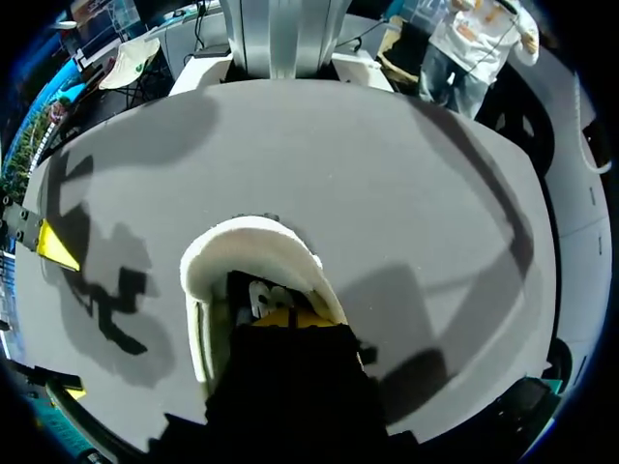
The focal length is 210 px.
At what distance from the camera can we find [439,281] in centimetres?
18.1

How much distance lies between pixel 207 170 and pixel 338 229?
0.145 metres

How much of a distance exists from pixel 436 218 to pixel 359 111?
0.550ft

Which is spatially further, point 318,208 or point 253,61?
point 253,61

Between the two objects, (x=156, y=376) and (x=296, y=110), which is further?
(x=296, y=110)

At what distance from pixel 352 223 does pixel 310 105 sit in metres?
0.161

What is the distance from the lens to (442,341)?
164mm

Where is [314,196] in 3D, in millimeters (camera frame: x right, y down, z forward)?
(11, -33, 192)

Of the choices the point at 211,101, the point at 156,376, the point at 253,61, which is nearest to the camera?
the point at 156,376

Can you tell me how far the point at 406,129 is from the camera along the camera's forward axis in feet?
0.764

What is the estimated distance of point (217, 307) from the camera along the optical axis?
12.3 cm

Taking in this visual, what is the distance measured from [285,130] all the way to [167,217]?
0.158 meters

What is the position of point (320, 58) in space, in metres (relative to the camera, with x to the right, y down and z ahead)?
(0.054, -0.532, 0.461)

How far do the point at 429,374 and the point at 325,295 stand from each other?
0.616 ft

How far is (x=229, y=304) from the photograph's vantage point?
0.124 meters

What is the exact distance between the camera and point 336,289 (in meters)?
0.171

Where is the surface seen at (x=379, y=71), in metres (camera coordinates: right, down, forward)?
(0.315, -0.659, 0.605)

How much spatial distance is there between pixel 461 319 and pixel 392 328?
105 mm

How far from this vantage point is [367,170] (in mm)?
206

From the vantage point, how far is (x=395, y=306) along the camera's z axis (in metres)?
0.171

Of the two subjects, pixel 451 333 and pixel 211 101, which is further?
pixel 211 101

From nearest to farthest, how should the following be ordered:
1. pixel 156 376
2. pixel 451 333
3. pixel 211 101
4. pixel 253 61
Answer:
pixel 156 376
pixel 451 333
pixel 211 101
pixel 253 61

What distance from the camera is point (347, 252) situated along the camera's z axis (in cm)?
18.1
